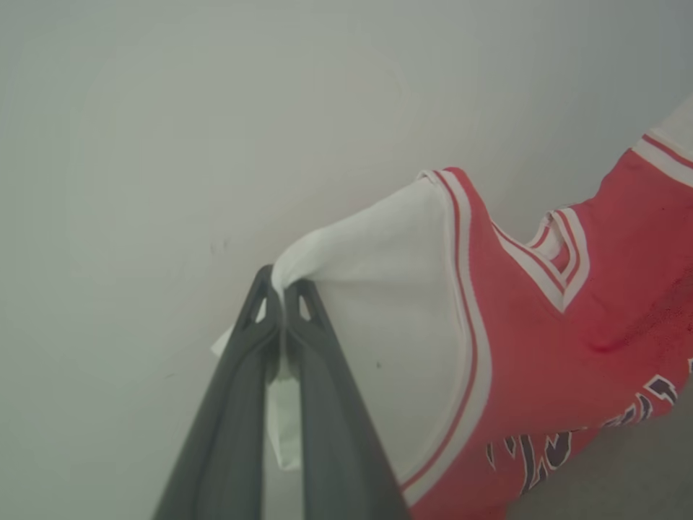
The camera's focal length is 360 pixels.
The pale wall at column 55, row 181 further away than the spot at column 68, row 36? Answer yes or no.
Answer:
Yes
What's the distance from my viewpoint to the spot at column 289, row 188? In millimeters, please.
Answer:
It's 306 mm away.
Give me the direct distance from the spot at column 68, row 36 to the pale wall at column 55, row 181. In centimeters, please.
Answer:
Looks like 10.6 cm.
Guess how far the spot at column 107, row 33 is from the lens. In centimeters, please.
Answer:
Looks like 21.9 cm.
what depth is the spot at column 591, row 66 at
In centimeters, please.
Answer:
About 37.9 cm.
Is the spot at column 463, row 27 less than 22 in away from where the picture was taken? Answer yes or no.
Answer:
Yes
